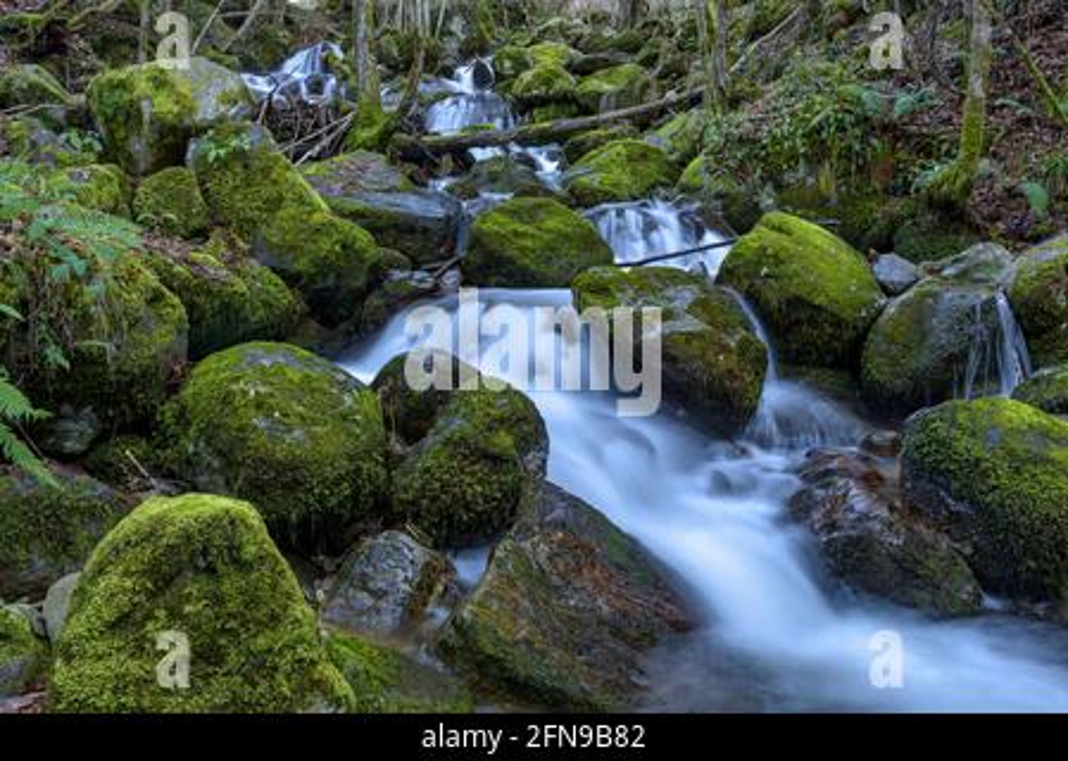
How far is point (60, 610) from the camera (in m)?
3.59
